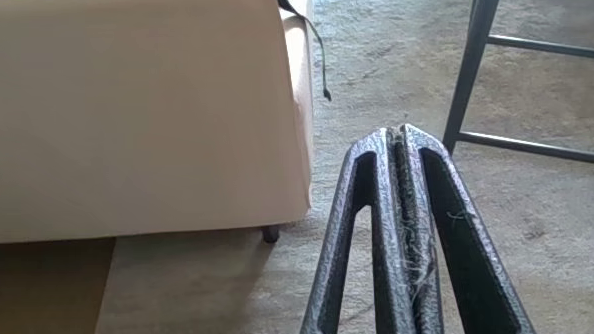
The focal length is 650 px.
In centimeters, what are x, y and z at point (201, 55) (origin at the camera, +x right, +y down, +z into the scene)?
(-13.2, -15.5, 91.4)

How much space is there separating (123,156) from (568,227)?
88.4 cm

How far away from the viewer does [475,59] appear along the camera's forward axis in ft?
3.911

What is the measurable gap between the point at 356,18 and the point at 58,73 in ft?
3.453

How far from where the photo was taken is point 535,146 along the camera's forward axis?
4.229 ft

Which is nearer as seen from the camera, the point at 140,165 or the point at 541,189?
the point at 140,165

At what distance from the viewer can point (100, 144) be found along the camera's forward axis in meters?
1.052

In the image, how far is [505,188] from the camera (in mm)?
1377

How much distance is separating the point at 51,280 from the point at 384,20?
1.081 m

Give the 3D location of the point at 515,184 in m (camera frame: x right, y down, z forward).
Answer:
(0.481, 0.040, 1.381)

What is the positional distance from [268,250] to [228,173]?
0.296m

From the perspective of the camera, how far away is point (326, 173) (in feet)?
4.737

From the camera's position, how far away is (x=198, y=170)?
109.9 centimetres

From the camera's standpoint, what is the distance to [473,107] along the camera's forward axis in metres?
1.545

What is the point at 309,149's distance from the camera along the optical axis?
1.171m

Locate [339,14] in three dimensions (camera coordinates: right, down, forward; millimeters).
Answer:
(123, -432, 1834)

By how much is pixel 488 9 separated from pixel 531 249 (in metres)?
0.492

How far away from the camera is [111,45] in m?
0.903

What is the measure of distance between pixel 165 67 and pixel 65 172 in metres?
0.303

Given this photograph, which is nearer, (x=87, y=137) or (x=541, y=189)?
(x=87, y=137)
